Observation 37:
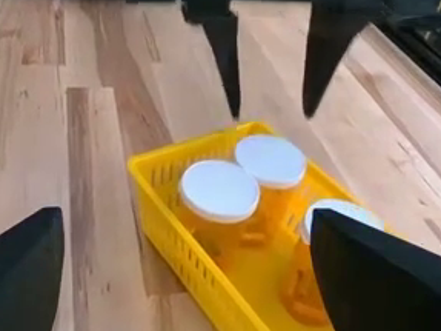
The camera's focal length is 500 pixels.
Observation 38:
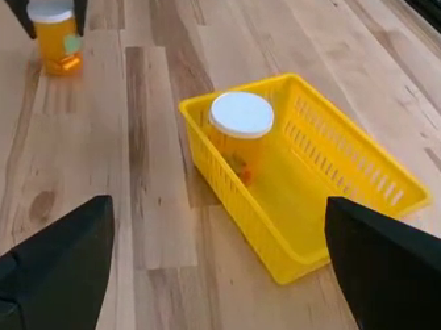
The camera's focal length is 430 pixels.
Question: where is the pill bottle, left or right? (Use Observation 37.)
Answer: right

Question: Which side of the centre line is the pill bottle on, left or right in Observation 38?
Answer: left

